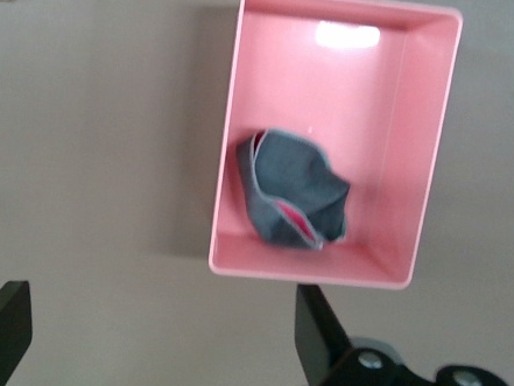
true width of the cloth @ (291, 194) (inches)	5.3
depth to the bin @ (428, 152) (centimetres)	52.6
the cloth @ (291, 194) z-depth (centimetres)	59.5
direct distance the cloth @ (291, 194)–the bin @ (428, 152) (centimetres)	17.2
